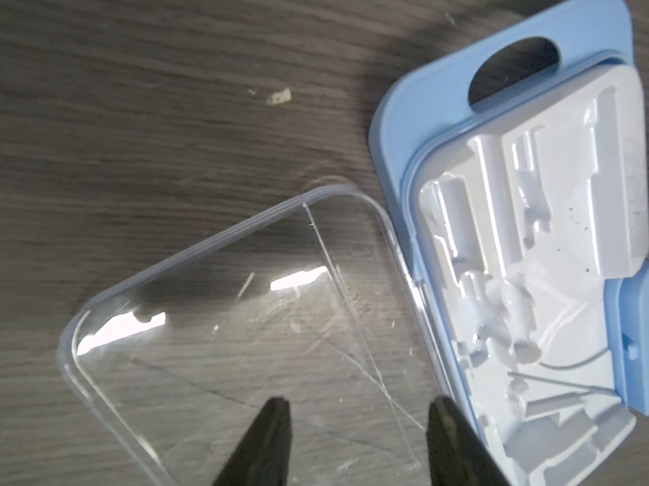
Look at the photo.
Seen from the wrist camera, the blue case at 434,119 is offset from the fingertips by 26 mm to the right.
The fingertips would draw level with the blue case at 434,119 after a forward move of 52 mm.
